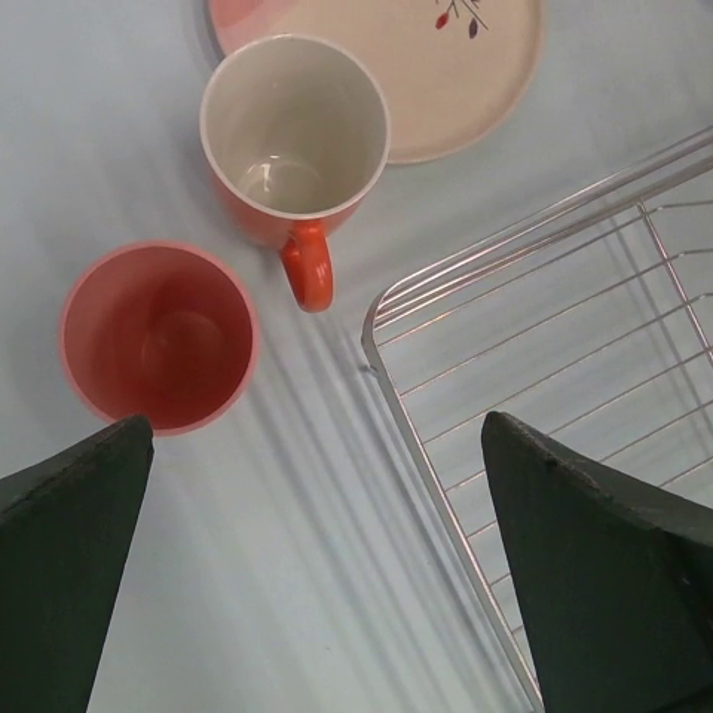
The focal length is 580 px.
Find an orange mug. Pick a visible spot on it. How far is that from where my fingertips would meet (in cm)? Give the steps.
Where the fingertips would meet: pixel (314, 430), depth ≈ 14.9 cm
Orange mug: pixel (294, 115), depth ≈ 30.1 cm
Ahead = object depth - fingertip depth = 30.1 - 14.9 = 15.2 cm
Right of the fingertips ≈ -1.2 cm
Down from the fingertips ≈ -14.6 cm
Distance = √(ahead² + right² + down²) = √(15.2² + (-1.2)² + (-14.6)²) = 21.1 cm
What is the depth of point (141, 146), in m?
0.335
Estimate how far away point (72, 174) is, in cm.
32.8
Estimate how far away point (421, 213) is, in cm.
35.7
